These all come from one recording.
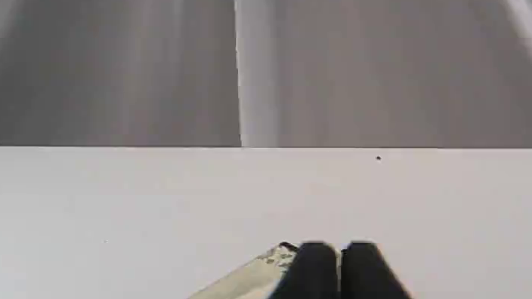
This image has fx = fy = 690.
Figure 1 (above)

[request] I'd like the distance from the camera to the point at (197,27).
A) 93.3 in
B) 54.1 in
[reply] B
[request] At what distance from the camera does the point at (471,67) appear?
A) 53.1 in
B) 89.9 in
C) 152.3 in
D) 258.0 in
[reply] A
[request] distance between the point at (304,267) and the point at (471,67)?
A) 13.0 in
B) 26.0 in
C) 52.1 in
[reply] C
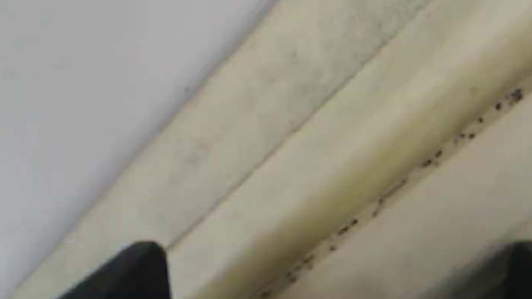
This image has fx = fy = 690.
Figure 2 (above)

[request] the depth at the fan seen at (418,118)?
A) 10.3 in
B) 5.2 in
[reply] B
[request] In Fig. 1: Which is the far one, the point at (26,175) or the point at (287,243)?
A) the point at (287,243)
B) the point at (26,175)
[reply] B
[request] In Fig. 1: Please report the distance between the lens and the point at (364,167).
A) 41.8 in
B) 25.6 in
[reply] B
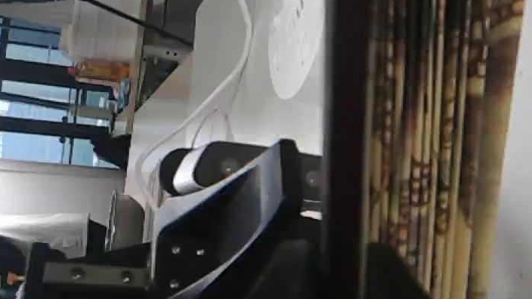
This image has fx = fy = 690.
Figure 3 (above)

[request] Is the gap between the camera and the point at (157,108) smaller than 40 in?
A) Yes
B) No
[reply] B
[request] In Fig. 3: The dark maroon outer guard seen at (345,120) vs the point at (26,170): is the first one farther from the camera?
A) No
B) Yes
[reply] A
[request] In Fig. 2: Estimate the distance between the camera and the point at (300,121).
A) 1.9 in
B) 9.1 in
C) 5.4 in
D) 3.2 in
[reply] C
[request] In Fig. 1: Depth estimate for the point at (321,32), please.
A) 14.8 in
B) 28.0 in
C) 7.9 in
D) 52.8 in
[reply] D
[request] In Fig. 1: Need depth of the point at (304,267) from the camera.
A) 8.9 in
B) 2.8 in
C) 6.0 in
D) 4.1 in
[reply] D
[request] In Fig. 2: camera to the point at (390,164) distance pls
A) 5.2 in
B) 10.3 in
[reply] A
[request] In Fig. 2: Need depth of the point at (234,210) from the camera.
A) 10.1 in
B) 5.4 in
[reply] B
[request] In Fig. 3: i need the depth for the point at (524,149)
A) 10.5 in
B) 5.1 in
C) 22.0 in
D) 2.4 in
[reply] A
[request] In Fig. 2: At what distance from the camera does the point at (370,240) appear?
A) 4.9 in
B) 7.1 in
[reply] A
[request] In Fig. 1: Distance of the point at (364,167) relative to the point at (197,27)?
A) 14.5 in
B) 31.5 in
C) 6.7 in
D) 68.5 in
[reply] B
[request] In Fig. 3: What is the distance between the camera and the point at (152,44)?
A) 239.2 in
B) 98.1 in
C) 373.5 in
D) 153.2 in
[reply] B
